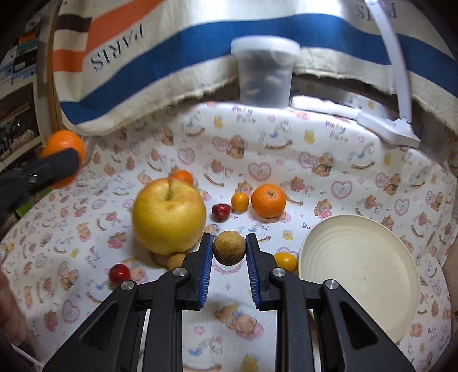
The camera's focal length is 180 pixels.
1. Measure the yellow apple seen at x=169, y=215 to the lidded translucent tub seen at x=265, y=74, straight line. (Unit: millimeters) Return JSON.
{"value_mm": 216}
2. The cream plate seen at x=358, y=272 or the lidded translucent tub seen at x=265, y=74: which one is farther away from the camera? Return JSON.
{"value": "lidded translucent tub"}
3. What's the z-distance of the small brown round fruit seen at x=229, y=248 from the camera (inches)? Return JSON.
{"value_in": 4}
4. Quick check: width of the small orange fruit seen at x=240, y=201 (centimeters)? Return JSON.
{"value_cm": 3}
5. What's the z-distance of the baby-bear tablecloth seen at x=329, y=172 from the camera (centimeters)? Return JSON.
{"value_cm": 23}
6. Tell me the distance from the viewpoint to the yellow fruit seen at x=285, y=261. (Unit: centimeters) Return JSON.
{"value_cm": 17}
